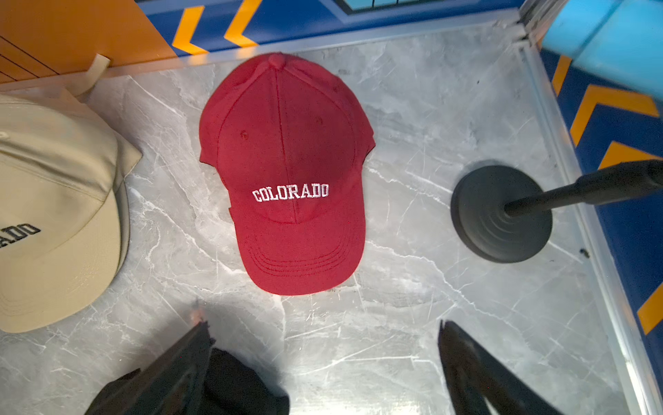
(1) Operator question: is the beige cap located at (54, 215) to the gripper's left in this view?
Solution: Yes
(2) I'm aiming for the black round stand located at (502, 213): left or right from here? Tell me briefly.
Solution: Confirmed: right.
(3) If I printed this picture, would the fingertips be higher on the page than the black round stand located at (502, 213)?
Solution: No.
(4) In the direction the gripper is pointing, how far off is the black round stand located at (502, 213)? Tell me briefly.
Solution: Something like 182 millimetres.
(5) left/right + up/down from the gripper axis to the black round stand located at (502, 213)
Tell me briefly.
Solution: You'd move 212 millimetres to the right and 47 millimetres down.
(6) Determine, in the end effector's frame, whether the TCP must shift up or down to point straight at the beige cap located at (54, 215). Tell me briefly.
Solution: It's down in the gripper's frame.
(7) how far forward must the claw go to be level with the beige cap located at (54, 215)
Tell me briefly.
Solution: 164 millimetres in the pointing direction.
